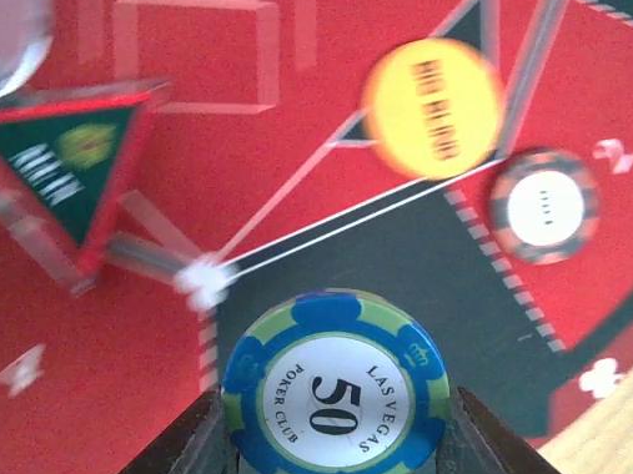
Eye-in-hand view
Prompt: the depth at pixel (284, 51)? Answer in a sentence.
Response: Measured from the camera, pixel (284, 51) is 16.5 cm away.

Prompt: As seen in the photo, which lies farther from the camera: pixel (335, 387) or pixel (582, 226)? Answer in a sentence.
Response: Between pixel (335, 387) and pixel (582, 226), the object deeper in the scene is pixel (582, 226).

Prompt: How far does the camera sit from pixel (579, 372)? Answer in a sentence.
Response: The scene depth at pixel (579, 372) is 18.2 cm.

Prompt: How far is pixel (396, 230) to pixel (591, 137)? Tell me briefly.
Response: Straight-line distance, pixel (396, 230) to pixel (591, 137): 8.5 cm.

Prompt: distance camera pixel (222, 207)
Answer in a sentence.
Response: Looking through the camera, pixel (222, 207) is about 16.2 cm away.

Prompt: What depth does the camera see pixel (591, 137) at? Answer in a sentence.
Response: The z-distance from the camera to pixel (591, 137) is 18.1 cm.

